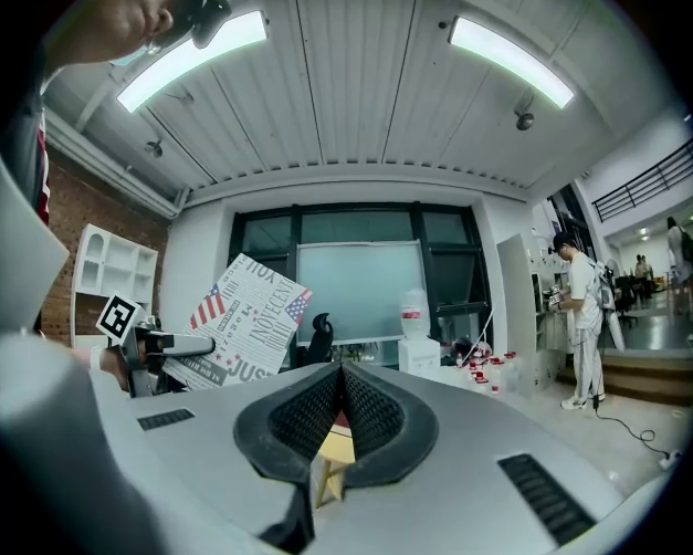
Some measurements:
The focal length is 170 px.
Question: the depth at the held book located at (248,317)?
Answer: 0.26 m

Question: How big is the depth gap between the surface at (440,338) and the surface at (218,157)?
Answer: 0.67 m

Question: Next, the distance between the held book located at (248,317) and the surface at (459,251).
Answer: 2.40 m

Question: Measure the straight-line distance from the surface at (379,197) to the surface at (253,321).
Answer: 2.17 m

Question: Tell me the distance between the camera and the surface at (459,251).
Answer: 1.95 m

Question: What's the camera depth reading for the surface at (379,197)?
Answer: 2.03 m

